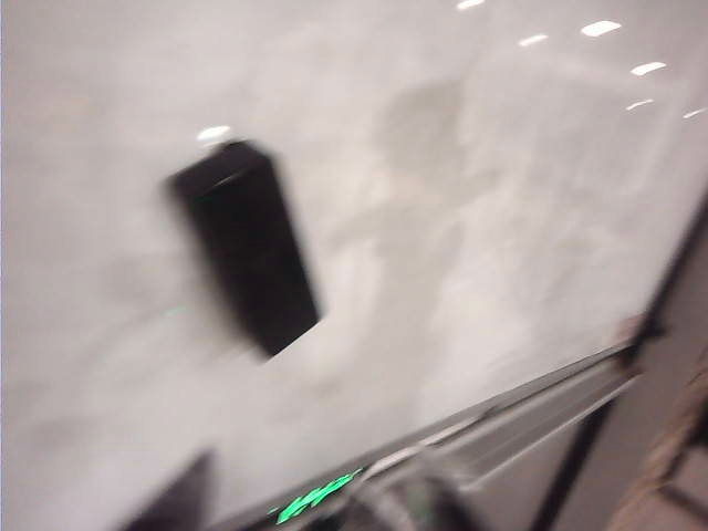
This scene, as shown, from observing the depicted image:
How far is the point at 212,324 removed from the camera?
0.305 metres

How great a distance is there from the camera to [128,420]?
0.970 feet

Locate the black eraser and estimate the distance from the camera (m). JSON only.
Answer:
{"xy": [246, 246], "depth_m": 0.254}

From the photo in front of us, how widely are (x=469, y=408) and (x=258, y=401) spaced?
351mm

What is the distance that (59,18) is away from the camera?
192 mm

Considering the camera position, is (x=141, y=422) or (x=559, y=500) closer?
(x=141, y=422)

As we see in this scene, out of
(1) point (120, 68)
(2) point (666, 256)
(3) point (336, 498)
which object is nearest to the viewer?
(1) point (120, 68)

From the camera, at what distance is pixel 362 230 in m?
0.354

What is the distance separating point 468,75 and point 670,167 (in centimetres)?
49.0

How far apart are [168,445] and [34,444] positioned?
8.1 centimetres

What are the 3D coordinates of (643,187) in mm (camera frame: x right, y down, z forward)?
(366, -104, 661)

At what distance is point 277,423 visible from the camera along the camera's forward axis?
39.0cm

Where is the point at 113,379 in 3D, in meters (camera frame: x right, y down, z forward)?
(-0.137, 0.062, 0.277)

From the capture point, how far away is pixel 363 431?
1.601 feet

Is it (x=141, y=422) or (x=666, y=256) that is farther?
(x=666, y=256)

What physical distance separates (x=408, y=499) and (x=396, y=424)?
75 millimetres

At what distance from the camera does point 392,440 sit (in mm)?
537

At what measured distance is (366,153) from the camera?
1.060 ft

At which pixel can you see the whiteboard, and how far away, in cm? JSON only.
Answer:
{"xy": [476, 221], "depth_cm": 44.3}
